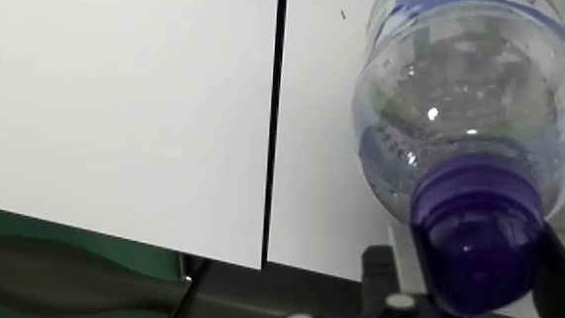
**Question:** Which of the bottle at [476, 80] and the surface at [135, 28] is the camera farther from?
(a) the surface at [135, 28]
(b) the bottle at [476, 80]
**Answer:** a

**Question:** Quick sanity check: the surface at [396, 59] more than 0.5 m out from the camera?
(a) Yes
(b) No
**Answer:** b

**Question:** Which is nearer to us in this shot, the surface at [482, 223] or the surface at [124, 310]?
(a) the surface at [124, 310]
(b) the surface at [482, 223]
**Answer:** b

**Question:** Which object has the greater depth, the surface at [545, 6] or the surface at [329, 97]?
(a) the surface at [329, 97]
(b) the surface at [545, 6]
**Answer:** a

